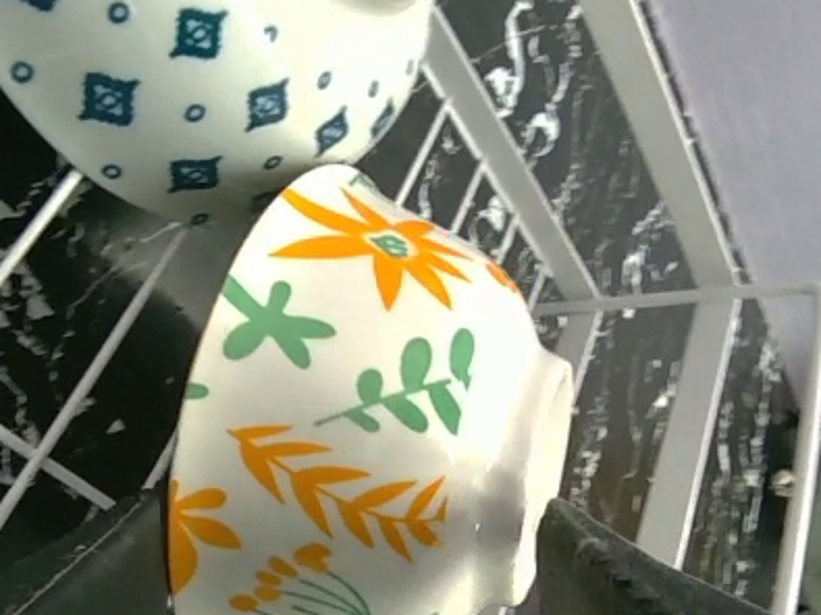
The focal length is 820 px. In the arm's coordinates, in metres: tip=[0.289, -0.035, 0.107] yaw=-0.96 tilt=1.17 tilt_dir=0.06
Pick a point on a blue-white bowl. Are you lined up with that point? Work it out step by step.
Blue-white bowl: pixel (179, 52)
Where the gripper would land if it went straight down: (351, 514)
Offset right in the image ≈ -0.033 m
Offset up in the image ≈ 0.077 m
Image right, in the arm's axes = (cos(yaw), sin(yaw)) = (cos(-0.96), sin(-0.96)) = (0.574, -0.819)
Image up, in the arm's axes = (-sin(yaw), cos(yaw)) = (0.819, 0.574)
Move = offset right · image right + offset up · image up = -0.033 · (0.574, -0.819) + 0.077 · (0.819, 0.574) = (0.044, 0.071) m
New position = tip + move = (0.289, -0.035) + (0.044, 0.071) = (0.333, 0.036) m
Length of the move = √(0.044² + 0.071²) = 0.084 m
Lined up (within 0.02 m)? 0.084 ≥ 0.02, so no
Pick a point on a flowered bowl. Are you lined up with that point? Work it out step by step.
Flowered bowl: pixel (358, 447)
Where the gripper would land if it went straight down: (351, 514)
Offset right in the image ≈ -0.015 m
Offset up in the image ≈ 0.013 m
Image right, in the arm's axes = (cos(yaw), sin(yaw)) = (cos(-0.96), sin(-0.96)) = (0.574, -0.819)
Image up, in the arm's axes = (-sin(yaw), cos(yaw)) = (0.819, 0.574)
Move = offset right · image right + offset up · image up = -0.015 · (0.574, -0.819) + 0.013 · (0.819, 0.574) = (0.002, 0.020) m
New position = tip + move = (0.289, -0.035) + (0.002, 0.020) = (0.291, -0.015) m
Length of the move = √(0.002² + 0.020²) = 0.02010 m
Lined up (within 0.02 m)? 0.02010 ≥ 0.02, so no
